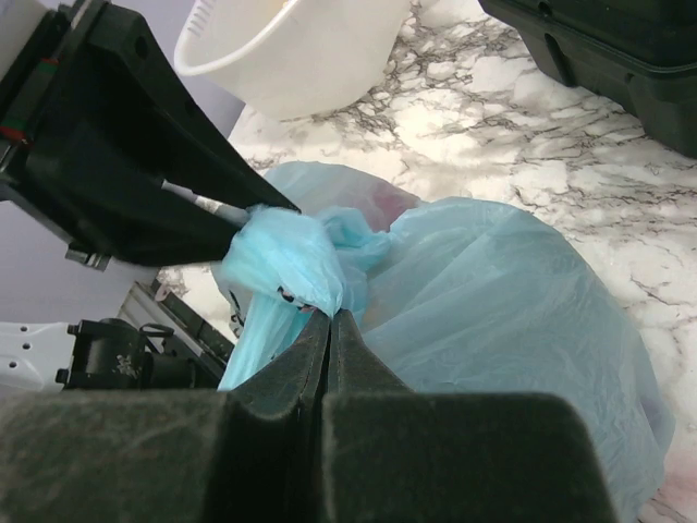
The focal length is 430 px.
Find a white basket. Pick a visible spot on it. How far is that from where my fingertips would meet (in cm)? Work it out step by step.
Where the fingertips would meet: pixel (333, 320), depth: about 14.9 cm
White basket: pixel (301, 59), depth: about 44.4 cm
Forward = object depth - fingertip depth = 44.4 - 14.9 = 29.5 cm
Right of the fingertips: about -4.6 cm
Down from the fingertips: about -23.3 cm
Straight-line distance = sqrt(forward^2 + right^2 + down^2) = sqrt(29.5^2 + (-4.6)^2 + (-23.3)^2) = 37.9 cm
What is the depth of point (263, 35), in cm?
40.2
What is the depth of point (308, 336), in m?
0.117
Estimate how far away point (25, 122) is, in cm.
13.3
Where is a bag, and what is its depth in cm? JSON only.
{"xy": [482, 304], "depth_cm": 19.6}
